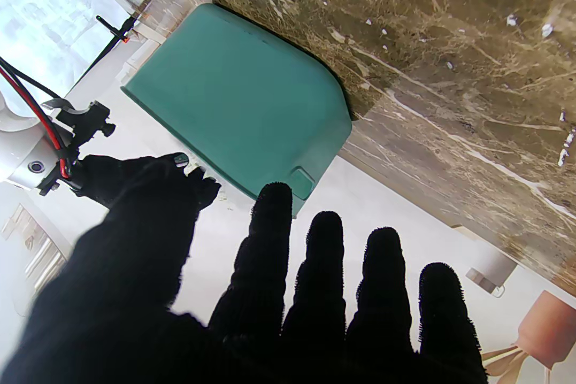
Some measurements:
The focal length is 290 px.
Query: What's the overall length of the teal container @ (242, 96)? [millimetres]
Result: 236mm
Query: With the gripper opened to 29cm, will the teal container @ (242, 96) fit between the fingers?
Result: Yes
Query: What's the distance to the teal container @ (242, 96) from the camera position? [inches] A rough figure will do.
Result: 11in
